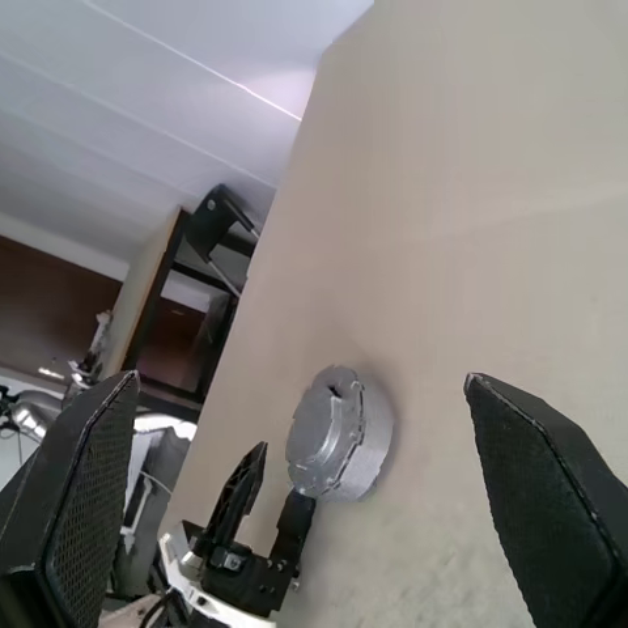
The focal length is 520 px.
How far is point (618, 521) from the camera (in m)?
0.064
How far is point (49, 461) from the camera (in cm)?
7.4
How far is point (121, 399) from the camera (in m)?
0.094
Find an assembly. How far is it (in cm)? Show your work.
Position in the image: (336, 431)
Edges: (320, 500), (359, 373)
Size in pixels = √((359 - 320)² + (500 - 373)²) = 133 px
Actual size ≈ 9.6 cm
Distance from the camera = focal length · actual size / size in pixels = 520 · 9.6 / 133 = 37.5 cm
